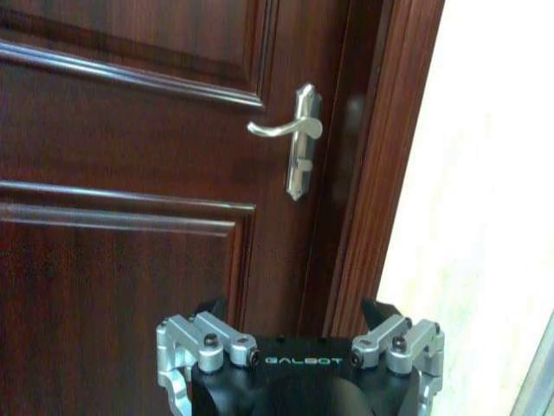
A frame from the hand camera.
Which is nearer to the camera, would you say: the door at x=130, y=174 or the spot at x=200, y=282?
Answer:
The door at x=130, y=174.
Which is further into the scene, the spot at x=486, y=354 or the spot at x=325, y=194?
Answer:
The spot at x=486, y=354.
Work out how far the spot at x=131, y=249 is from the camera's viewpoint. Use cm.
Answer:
48.1 cm.
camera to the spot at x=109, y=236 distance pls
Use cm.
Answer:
46.6 cm.
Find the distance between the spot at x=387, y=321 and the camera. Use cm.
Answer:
15.1 cm.
